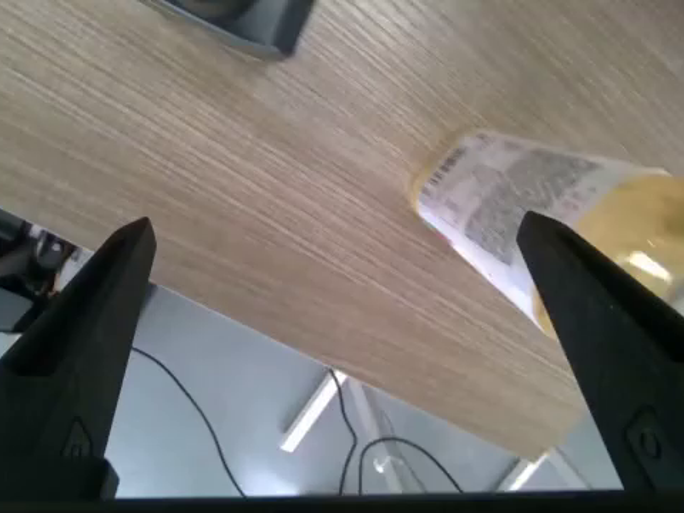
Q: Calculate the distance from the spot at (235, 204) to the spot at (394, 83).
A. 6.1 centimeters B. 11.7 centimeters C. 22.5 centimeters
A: B
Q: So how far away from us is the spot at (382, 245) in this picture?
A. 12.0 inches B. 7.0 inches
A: A
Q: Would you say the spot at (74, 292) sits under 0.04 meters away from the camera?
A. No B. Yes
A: A
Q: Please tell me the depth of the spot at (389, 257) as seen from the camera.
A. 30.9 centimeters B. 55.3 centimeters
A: A
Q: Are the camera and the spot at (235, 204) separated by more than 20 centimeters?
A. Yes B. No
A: A
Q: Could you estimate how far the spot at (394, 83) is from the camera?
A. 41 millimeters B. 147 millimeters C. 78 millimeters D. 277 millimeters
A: D
